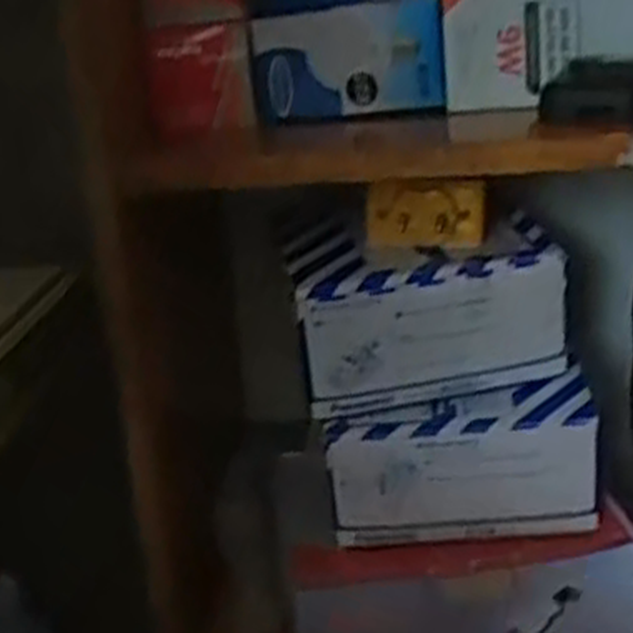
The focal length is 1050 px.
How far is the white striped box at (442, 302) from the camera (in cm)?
58.9
